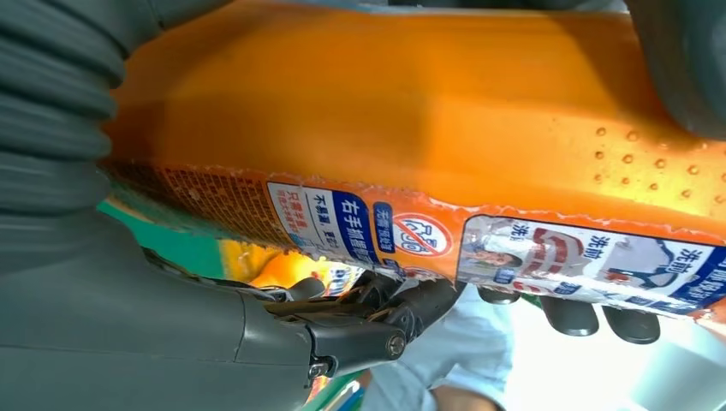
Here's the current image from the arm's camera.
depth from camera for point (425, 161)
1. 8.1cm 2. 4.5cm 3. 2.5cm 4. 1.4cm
1
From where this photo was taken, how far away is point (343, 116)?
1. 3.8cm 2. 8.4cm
2
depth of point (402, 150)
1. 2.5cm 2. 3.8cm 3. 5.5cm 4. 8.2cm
4
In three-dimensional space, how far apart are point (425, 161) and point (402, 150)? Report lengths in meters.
0.006m
